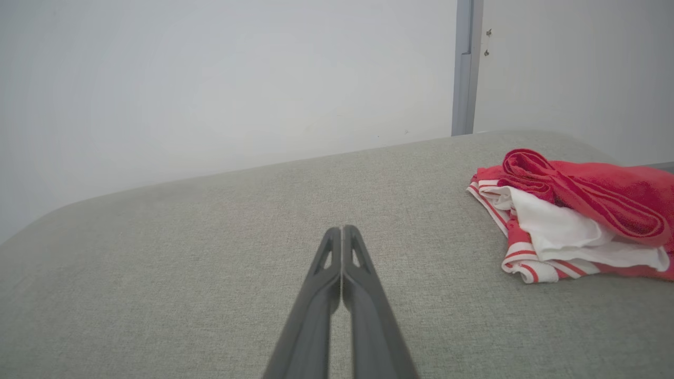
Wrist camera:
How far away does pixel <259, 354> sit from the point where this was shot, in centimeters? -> 19.8 centimeters.
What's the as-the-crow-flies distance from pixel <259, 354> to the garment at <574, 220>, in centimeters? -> 26.4 centimeters.
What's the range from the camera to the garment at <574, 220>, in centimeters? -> 19.3 centimeters.
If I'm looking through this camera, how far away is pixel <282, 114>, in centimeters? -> 62.4 centimeters.
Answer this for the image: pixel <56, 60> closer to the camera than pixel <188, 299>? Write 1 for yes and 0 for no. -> 0
